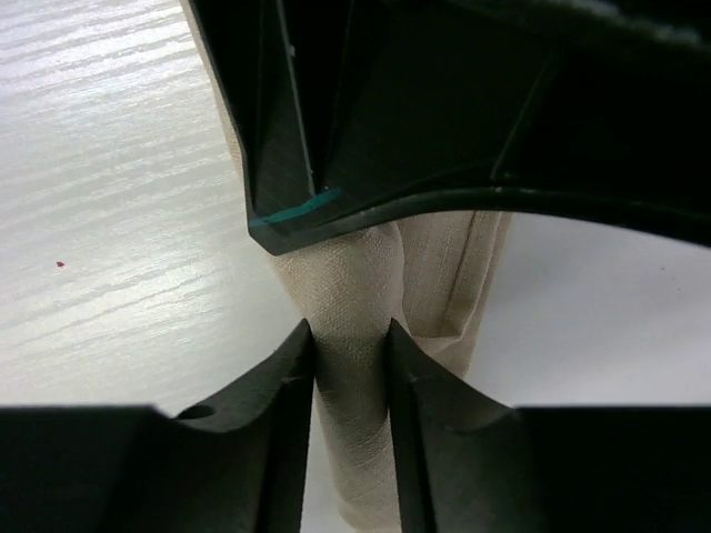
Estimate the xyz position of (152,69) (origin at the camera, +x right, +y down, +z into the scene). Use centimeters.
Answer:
(-6.3, -6.2, 13.5)

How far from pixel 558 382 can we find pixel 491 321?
0.149 ft

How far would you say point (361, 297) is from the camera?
0.125 m

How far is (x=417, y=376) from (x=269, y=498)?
4.1 centimetres

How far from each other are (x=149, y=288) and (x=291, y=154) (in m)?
0.087

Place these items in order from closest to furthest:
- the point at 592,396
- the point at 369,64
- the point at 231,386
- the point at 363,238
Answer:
1. the point at 369,64
2. the point at 231,386
3. the point at 363,238
4. the point at 592,396

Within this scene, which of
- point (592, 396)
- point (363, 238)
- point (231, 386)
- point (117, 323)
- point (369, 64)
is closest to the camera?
point (369, 64)

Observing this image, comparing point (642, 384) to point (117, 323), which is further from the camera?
point (642, 384)

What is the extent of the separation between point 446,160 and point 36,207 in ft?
0.447

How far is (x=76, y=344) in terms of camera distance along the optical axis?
148 millimetres

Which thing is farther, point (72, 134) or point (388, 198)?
point (72, 134)

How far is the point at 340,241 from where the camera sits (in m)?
0.123

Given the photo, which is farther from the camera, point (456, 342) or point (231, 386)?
point (456, 342)

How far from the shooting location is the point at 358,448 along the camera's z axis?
0.460 feet

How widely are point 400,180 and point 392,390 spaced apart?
0.203ft

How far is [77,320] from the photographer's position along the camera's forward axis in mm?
146

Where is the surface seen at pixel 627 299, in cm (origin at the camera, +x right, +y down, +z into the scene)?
(11.9, 1.4, 18.7)

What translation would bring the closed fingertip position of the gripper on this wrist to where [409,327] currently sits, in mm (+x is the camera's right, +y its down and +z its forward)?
(24, 2, 19)

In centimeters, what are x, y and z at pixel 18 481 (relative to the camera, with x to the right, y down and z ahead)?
(-2.4, 1.6, 3.1)

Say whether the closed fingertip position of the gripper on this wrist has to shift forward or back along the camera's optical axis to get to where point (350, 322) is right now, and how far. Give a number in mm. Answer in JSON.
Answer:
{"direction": "back", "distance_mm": 23}

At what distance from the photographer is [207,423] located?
0.065 meters

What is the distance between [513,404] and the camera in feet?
0.611

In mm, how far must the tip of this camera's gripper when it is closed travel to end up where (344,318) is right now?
24

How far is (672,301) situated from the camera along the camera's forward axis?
192 mm

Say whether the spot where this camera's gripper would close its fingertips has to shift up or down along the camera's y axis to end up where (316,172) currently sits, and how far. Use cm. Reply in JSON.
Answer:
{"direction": "up", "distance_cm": 4.0}

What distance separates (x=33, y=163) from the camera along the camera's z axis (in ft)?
0.441

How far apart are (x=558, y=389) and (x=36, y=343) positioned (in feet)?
0.668
